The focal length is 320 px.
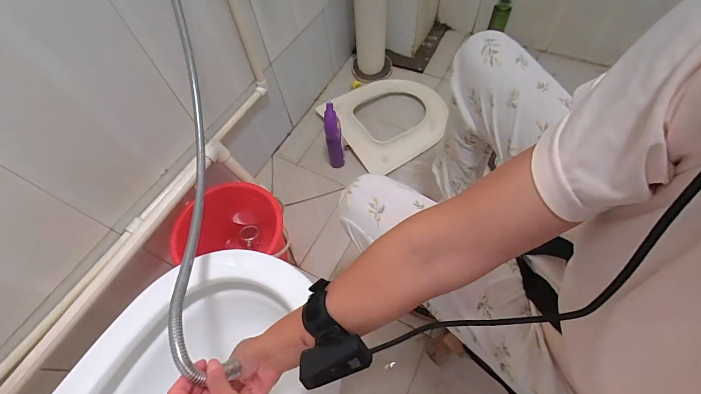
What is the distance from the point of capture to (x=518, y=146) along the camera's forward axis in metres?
0.56

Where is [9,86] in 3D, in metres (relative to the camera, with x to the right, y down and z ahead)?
(-0.496, -0.160, 0.468)

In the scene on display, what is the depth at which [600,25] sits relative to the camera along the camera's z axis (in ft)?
4.25

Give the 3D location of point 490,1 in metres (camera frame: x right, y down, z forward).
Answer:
(0.667, -0.928, 1.532)

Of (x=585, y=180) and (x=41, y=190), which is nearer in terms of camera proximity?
(x=585, y=180)

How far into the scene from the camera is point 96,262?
0.69 metres

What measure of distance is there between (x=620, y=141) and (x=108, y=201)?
32.50 inches

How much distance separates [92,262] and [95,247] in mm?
32

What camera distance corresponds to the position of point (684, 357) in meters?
0.20

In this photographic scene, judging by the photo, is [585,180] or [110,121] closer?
[585,180]

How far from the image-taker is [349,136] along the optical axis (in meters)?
1.10

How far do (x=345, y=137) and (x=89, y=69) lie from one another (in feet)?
2.29

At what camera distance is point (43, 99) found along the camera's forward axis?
19.89 inches

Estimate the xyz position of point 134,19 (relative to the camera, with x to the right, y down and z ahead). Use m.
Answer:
(-0.383, -0.315, 0.570)

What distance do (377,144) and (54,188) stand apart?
32.62 inches

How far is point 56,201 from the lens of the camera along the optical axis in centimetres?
58.8

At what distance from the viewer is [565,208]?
0.23 meters

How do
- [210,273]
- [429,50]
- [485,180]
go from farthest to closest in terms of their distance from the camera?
[429,50]
[210,273]
[485,180]

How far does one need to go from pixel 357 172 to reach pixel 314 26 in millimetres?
536

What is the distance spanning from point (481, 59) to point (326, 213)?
607 millimetres

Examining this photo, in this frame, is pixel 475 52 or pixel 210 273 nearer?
pixel 210 273

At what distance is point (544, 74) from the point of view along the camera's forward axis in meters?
0.55

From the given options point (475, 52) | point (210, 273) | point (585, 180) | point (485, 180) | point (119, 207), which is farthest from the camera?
point (119, 207)
